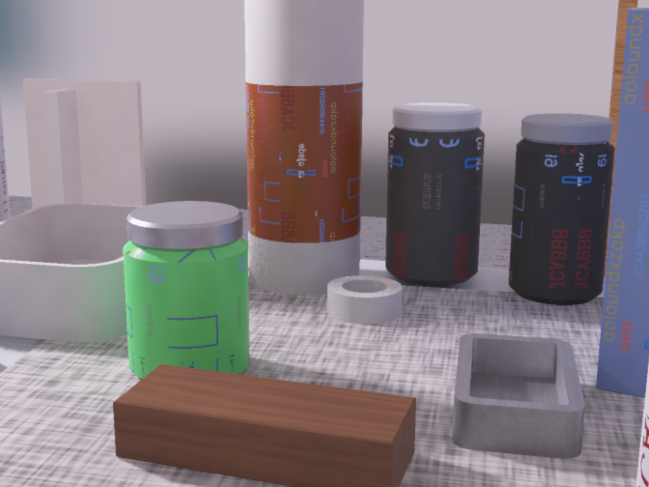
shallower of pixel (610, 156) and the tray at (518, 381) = tray at (518, 381)
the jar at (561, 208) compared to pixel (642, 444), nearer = pixel (642, 444)
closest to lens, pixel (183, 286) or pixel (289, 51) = pixel (183, 286)
